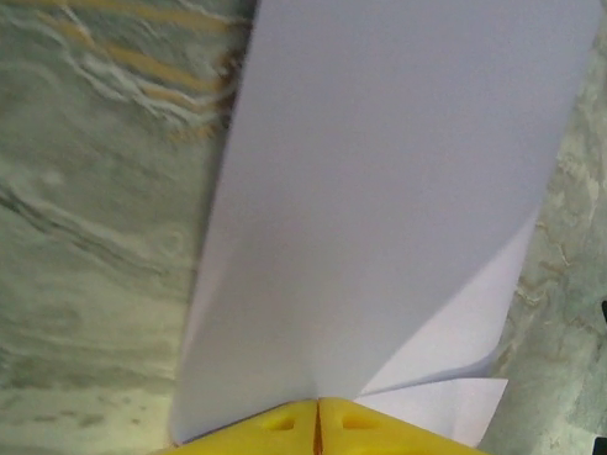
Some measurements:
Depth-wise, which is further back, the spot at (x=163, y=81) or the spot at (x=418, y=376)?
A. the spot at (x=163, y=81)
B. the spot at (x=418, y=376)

B

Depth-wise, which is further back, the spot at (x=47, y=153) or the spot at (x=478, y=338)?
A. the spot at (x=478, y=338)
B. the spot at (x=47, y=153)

A

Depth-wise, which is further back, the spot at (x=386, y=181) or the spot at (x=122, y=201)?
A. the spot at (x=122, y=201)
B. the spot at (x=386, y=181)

B

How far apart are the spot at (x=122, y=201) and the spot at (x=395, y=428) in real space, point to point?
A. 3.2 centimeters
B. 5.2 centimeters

B

